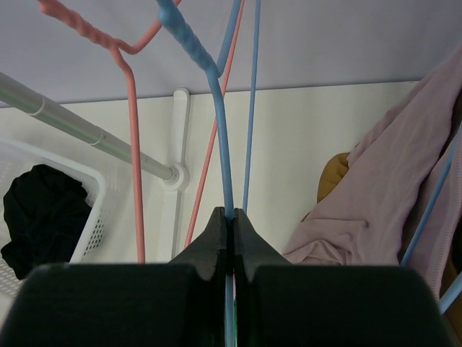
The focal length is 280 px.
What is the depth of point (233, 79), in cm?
54.2
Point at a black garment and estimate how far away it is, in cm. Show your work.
Position in the image: (47, 210)
Endpoints: (16, 276), (60, 172)
Apparent size = sqrt((60 - 16)^2 + (276 - 172)^2) = 113 px
Real size ≈ 20.7 cm
Depth = focal length * real size / apparent size = 280 * 20.7 / 113 = 51.3 cm
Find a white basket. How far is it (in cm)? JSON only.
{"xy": [13, 159], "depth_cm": 63.0}
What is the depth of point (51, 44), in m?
0.46
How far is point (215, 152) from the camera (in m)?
0.56
